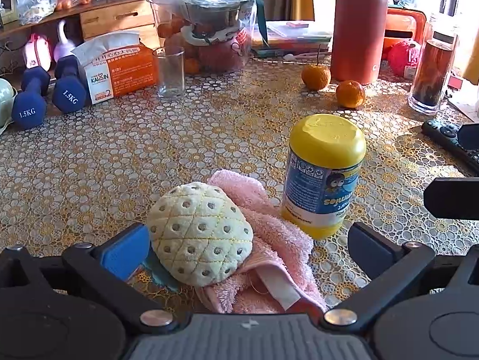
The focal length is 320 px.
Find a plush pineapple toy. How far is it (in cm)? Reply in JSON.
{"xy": [200, 233], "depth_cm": 20.2}
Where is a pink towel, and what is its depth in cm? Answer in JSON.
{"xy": [274, 280], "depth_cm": 20.2}
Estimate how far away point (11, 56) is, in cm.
143.2
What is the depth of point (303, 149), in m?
0.231
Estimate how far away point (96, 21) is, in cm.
140.1
